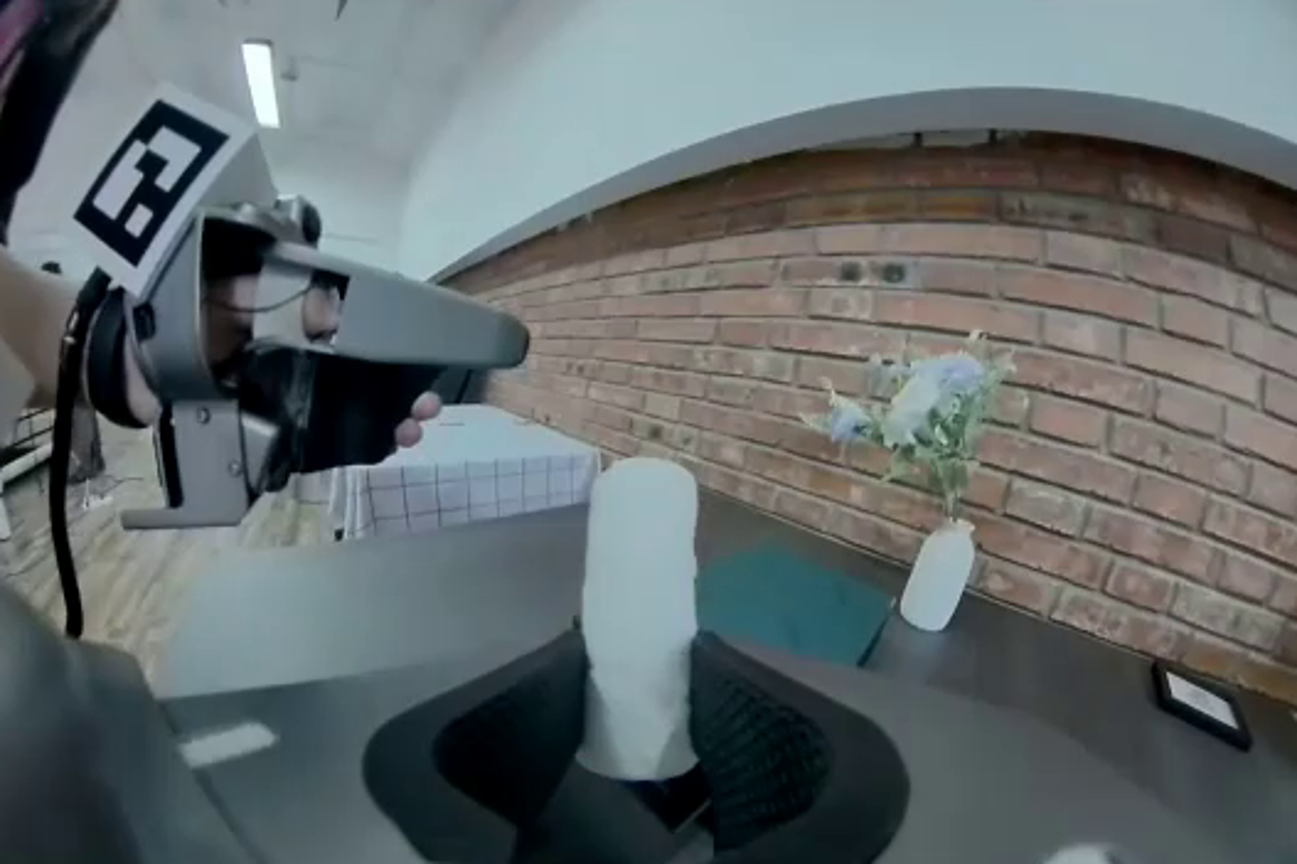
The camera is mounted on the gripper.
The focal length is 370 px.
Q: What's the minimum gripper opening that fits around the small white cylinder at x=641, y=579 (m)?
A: 0.034 m
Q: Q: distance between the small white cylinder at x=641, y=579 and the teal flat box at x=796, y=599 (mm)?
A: 226 mm
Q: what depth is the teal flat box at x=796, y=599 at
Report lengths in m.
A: 0.270 m
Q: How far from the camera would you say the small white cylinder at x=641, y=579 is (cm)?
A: 10.0 cm
